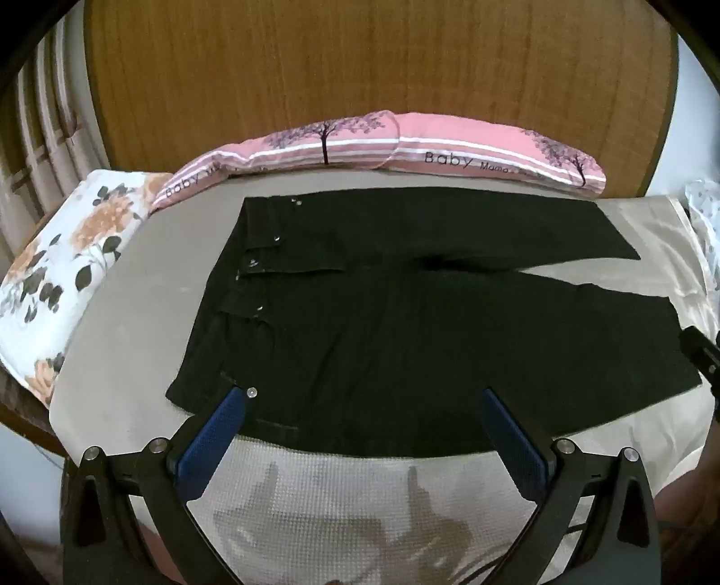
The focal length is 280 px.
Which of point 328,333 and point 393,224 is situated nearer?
point 328,333

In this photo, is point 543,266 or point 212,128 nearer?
point 543,266

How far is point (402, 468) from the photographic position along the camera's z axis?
7.16 inches

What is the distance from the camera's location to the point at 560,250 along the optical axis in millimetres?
348

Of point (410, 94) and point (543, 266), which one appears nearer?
point (543, 266)

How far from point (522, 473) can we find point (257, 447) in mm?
192

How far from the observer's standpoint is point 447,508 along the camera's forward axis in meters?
0.160

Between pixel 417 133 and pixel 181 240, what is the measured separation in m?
0.463

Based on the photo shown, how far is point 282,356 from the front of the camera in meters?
0.244

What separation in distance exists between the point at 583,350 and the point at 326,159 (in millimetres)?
524

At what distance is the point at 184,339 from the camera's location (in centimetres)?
25.9

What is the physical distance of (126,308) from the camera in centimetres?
29.0

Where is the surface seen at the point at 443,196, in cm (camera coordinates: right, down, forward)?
(13.7, -18.5, 43.1)

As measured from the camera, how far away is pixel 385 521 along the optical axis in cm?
15.6

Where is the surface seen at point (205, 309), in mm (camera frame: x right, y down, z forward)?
(-178, 4, 282)

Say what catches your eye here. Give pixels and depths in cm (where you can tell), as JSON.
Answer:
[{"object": "grey-beige cloth", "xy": [135, 315], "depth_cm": 28.2}, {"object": "floral pillow", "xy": [59, 270]}]

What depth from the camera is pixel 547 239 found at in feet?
1.193

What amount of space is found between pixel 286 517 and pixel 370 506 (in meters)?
0.063
